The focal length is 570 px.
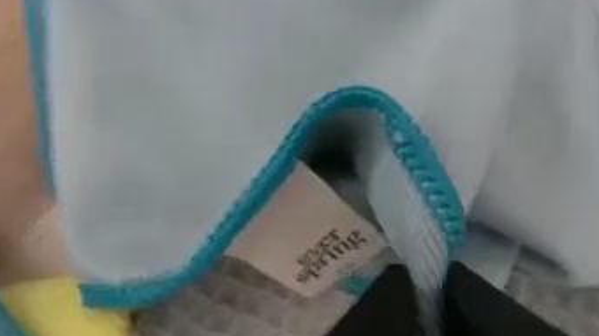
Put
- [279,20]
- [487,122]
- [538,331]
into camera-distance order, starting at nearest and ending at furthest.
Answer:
[538,331] < [487,122] < [279,20]

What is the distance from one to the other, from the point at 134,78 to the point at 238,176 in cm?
3.4

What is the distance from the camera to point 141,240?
0.409 feet

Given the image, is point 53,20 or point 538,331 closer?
point 538,331

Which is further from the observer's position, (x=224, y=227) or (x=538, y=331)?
(x=224, y=227)

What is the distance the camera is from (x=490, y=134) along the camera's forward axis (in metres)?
0.118

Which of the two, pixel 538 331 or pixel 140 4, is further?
pixel 140 4

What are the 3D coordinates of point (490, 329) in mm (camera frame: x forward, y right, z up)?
(72, 25, -21)

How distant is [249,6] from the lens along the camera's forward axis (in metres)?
0.141

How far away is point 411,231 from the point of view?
106mm

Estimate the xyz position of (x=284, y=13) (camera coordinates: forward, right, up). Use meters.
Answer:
(0.140, -0.003, 0.037)

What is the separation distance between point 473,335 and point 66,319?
0.307 feet

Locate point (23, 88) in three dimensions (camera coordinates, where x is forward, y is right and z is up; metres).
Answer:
(0.161, -0.072, 0.021)

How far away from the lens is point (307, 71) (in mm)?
136

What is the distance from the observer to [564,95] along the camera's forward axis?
0.123 m

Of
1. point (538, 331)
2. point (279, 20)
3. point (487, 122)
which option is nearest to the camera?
point (538, 331)

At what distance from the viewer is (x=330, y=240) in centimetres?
12.2

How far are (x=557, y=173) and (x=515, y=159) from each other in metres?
0.011

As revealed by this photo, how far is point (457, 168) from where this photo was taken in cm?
11.5

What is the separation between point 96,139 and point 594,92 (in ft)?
0.368

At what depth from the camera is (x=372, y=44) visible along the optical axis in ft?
0.433

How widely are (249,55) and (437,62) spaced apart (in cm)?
4.5

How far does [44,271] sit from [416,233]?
0.322 ft
